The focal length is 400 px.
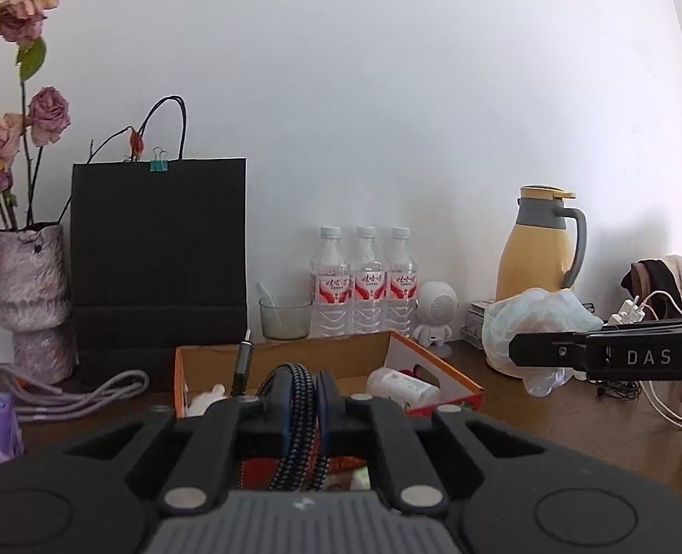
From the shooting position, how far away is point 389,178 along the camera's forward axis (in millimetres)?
700

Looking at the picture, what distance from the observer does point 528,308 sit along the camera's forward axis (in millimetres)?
220

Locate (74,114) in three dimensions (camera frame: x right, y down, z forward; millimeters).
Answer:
(-423, -267, 507)

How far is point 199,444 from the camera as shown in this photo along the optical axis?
7.4 centimetres

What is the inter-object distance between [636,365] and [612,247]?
1.044 metres

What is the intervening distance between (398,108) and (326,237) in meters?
0.274

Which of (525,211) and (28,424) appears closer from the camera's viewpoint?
(28,424)

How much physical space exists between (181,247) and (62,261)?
0.195 m

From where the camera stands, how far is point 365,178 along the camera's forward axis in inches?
27.00

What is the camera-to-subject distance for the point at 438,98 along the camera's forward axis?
702mm

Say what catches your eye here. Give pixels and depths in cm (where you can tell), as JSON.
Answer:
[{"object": "open orange-and-white cardboard box", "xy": [434, 364], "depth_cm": 51.9}, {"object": "black-and-blue braided cable", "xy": [299, 427]}]

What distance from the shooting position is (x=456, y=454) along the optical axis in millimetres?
77

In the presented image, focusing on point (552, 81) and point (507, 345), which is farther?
point (552, 81)

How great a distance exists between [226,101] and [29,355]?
1.660ft

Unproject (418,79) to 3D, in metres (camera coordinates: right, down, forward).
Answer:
(0.151, -0.368, 0.683)

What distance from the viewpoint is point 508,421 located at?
0.483 m

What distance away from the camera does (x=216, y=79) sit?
0.575m

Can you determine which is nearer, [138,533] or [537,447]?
[138,533]
